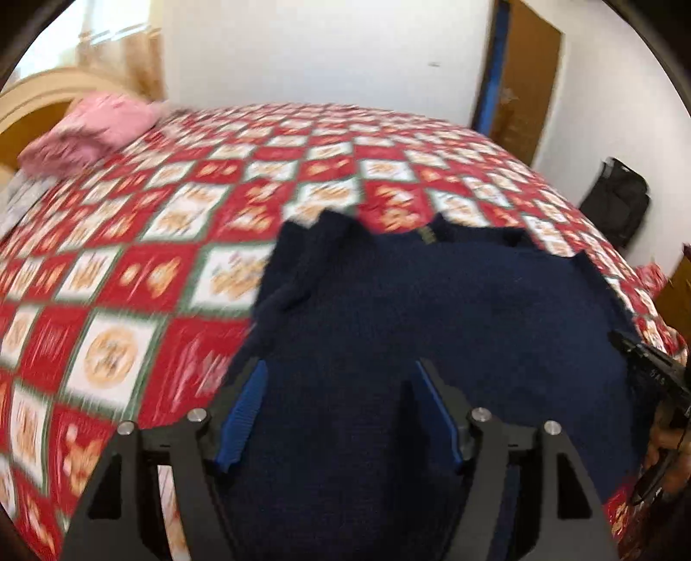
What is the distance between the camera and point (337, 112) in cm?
83.7

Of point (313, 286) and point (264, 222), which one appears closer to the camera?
point (313, 286)

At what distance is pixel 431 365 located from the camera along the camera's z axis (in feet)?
0.35

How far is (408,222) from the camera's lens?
285 mm

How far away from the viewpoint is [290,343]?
0.14m

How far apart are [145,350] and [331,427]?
0.14m

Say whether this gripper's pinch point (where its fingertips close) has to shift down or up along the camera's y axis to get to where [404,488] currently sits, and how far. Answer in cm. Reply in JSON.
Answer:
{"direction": "down", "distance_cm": 5.1}

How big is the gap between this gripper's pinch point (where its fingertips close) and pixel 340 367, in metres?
0.003

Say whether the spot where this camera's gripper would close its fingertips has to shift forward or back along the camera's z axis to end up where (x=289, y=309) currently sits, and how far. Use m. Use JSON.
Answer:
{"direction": "forward", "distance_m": 0.027}

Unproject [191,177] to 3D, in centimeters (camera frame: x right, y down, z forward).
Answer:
(-23.5, -18.8, 34.9)

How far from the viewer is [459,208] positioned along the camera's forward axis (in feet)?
1.08

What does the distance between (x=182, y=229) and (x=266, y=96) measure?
1.84 meters

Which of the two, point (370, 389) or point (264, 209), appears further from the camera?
point (264, 209)

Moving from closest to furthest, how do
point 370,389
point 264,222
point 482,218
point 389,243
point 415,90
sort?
point 370,389, point 389,243, point 264,222, point 482,218, point 415,90

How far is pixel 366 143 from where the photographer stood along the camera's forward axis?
0.49 meters

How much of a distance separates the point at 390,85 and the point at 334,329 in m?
2.16

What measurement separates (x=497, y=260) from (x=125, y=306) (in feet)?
1.06

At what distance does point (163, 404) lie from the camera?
12.9cm

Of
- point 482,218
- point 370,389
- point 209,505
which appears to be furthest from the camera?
point 482,218

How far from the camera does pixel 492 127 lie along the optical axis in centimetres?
158.5

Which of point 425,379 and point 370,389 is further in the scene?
point 370,389

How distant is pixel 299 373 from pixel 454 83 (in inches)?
95.95

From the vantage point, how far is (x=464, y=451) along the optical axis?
6.0 cm

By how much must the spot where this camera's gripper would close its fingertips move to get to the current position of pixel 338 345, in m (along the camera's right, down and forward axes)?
(0.001, -0.008, 0.008)

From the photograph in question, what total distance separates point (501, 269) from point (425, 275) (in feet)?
0.24

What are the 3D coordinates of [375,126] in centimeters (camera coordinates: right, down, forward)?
(11.1, -49.5, 66.3)

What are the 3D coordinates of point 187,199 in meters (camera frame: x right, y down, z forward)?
(-0.203, -0.128, 0.300)
